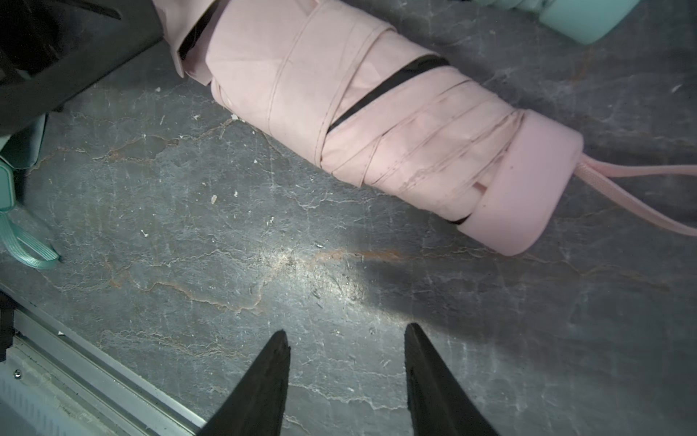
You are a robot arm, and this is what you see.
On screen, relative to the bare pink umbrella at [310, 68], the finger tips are lower.
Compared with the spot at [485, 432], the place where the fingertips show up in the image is higher.
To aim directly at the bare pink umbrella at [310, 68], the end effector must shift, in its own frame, up.
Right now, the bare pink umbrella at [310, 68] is 10.8cm from the gripper tips.
